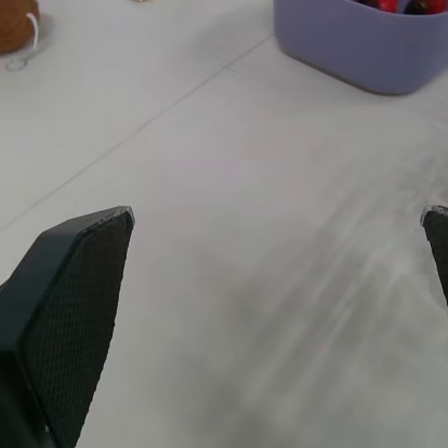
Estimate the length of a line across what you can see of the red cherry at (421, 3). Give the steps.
Actual size ≈ 3.3 cm
Edges: (408, 3), (446, 3)
Apparent size = 446 - 408 = 38 px
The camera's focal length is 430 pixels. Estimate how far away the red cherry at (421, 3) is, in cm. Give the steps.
Distance from the camera = focal length * actual size / apparent size = 430 * 3.3 / 38 = 37.3 cm
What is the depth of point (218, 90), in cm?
31.7
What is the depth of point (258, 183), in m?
0.25
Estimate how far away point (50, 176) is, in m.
0.26
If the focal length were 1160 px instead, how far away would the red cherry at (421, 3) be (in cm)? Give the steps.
Distance from the camera = focal length * actual size / apparent size = 1160 * 3.3 / 38 = 100.7 cm
